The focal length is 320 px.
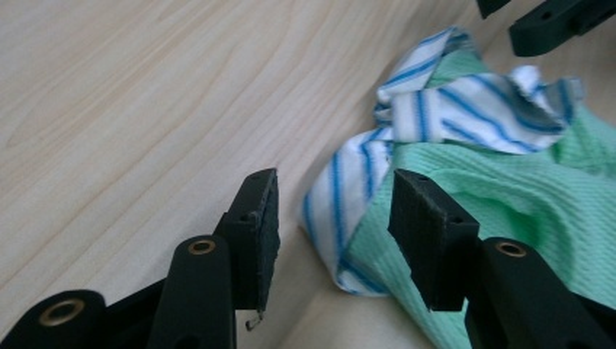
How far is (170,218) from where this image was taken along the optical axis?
13.7 centimetres

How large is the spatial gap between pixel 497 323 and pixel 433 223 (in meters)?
0.023

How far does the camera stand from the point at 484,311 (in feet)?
0.212

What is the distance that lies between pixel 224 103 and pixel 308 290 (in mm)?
100

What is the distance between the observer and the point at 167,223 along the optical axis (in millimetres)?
136

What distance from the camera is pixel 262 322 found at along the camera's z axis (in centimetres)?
12.4

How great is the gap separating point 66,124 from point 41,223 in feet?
0.160

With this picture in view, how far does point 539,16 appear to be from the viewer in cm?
12.0

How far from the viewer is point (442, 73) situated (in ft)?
0.493

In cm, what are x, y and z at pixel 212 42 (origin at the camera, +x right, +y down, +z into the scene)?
(-5.3, -7.4, 17.7)

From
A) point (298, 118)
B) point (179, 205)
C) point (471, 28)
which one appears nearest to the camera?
point (179, 205)

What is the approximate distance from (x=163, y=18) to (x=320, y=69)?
97 mm

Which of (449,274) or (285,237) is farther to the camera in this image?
(285,237)

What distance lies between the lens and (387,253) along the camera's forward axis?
0.359 feet

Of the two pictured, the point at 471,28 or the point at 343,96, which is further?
the point at 471,28

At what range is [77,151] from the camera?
146mm

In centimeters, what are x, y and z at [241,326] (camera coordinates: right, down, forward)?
(-2.5, 6.0, 12.2)

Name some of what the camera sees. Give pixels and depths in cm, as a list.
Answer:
- striped collar [342, 224]: 12.2 cm
